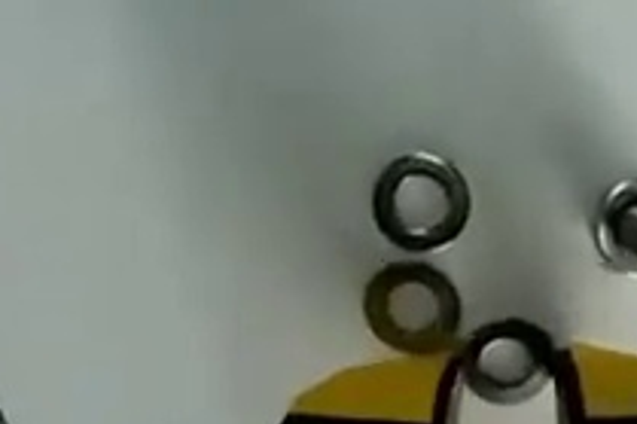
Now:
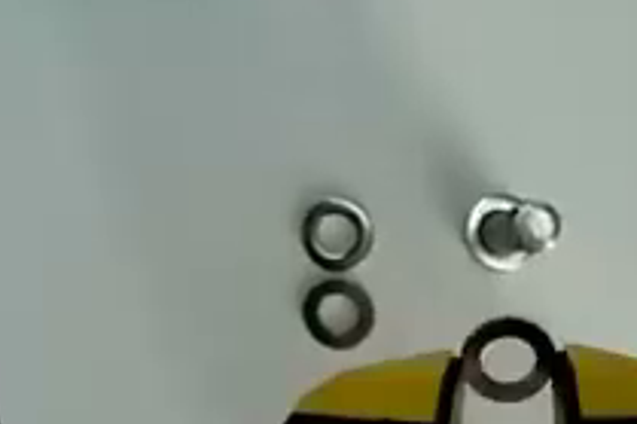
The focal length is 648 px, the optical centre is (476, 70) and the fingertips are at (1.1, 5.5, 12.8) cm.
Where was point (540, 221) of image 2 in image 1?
out of view
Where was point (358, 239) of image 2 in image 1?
[448, 212]
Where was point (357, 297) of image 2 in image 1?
[439, 287]
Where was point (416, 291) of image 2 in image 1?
[508, 282]
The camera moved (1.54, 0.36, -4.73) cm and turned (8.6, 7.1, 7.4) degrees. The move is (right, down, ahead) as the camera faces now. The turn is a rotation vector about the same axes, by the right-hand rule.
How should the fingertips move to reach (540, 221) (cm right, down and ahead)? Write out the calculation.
Match in image 1: out of view, so can't triangulate
Depth ≈ 17.6 cm
Right of the camera = (x − centre x) × depth / focal length = (540 − 476) × 17.6 / 648 = 1.7 cm
Down from the camera = (y − centre y) × depth / focal length = (221 − 70) × 17.6 / 648 = 4.1 cm
From the fingertips = (right, down, depth) − fingertips = (1.7, 4.1, 17.6) − (1.1, 5.5, 12.8) = (0.6, -1.4, 4.8) cm
Would the fingertips close on that exact spot? no
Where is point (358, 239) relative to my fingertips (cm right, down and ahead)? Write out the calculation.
Match in image 1: (448, 212)
Lens distortion: small
Without the rotation = (448, 212) rotated by (-8.6, -7.1, -7.4) degrees = (390, 328)
Parallax in y = 328 − 239 = 89 px
Pixels from centre = 328 − 70 = 258 px
Depth = (focal length × move down − pixels from centre × move ahead) / parallax = (648 × 0.36 − 258 × (-4.73)) / 89 = (233.28 − (-1220.34)) / 89 = 1453.62 / 89 = 16.3 cm
Right of the camera ≈ -3.1 cm
Down from the camera ≈ 4.4 cm
From the fingertips = (right, down, depth) − fingertips = (-3.1, 4.4, 16.3) − (1.1, 5.5, 12.8) = (-4.2, -1.1, 3.5) cm
Would the fingertips close on that exact spot? no
